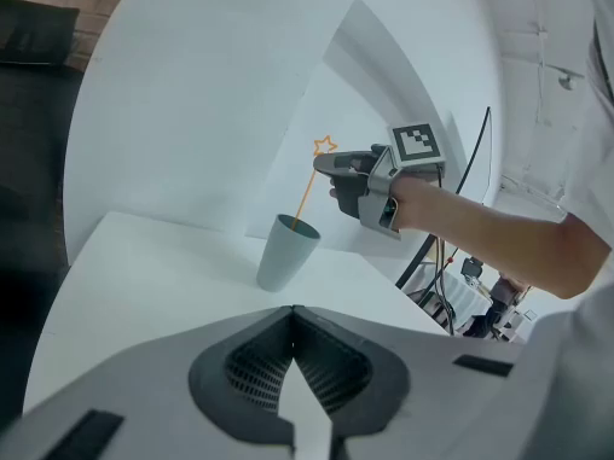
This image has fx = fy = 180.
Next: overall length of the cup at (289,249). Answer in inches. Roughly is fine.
Estimated 5 in.

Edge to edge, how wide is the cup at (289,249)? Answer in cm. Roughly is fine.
Something like 7 cm.

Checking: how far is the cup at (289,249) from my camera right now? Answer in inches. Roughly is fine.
I'd say 10 in.

